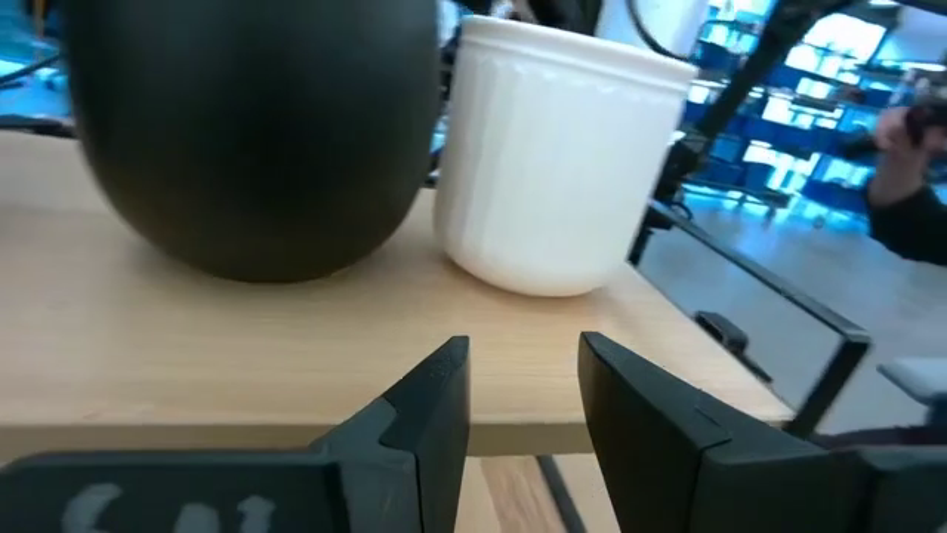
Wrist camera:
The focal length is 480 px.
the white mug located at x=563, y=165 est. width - 80 mm
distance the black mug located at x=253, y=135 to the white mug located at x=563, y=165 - 95 mm
